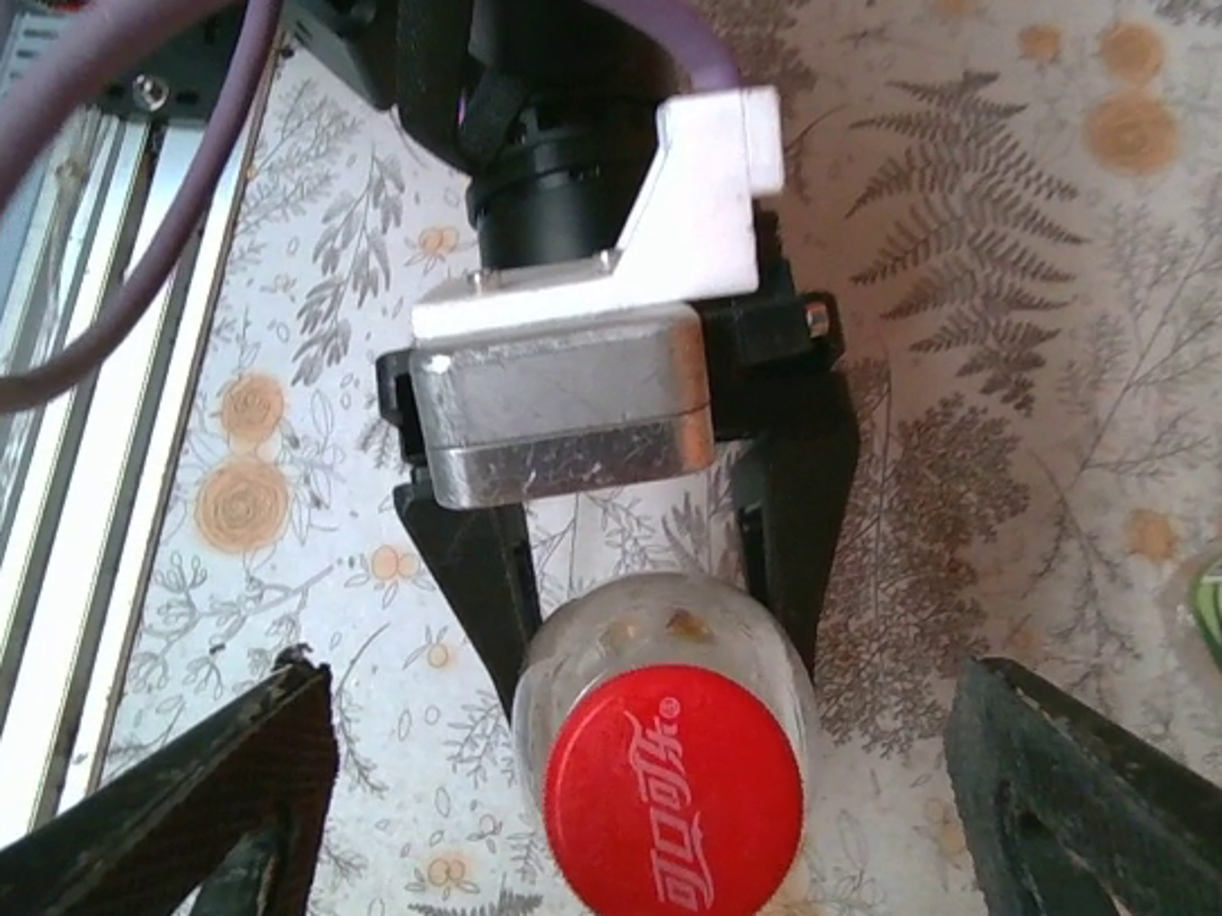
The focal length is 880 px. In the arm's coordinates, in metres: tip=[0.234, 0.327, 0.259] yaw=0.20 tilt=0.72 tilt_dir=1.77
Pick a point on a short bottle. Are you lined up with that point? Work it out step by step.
Short bottle: pixel (667, 716)
Going straight down, the gripper lands at: (640, 700)
Gap right in the picture ≈ 0.003 m
Gap up in the picture ≈ -0.002 m
Picture right, in the arm's axes = (cos(yaw), sin(yaw)) = (cos(0.20), sin(0.20)) = (0.980, 0.199)
Picture up, in the arm's axes = (-sin(yaw), cos(yaw)) = (-0.199, 0.980)
Move = gap right · picture right + gap up · picture up = 0.003 · (0.980, 0.199) + (-0.002) · (-0.199, 0.980) = (0.003, -0.001) m
Goal = tip + move = (0.234, 0.327) + (0.003, -0.001) = (0.237, 0.326) m
Length of the move = √(0.003² + (-0.001)²) = 0.003 m
Lined up (within 0.02 m)? 0.003 < 0.02, so yes
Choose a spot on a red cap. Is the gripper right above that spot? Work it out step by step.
Red cap: pixel (671, 782)
Going straight down, the gripper lands at: (640, 700)
Gap right in the picture ≈ 0.004 m
Gap up in the picture ≈ -0.008 m
Picture right, in the arm's axes = (cos(yaw), sin(yaw)) = (cos(0.20), sin(0.20)) = (0.980, 0.199)
Picture up, in the arm's axes = (-sin(yaw), cos(yaw)) = (-0.199, 0.980)
Move = gap right · picture right + gap up · picture up = 0.004 · (0.980, 0.199) + (-0.008) · (-0.199, 0.980) = (0.006, -0.007) m
Goal = tip + move = (0.234, 0.327) + (0.006, -0.007) = (0.240, 0.320) m
Length of the move = √(0.006² + (-0.007)²) = 0.009 m
Lined up (within 0.02 m)? 0.009 < 0.02, so yes
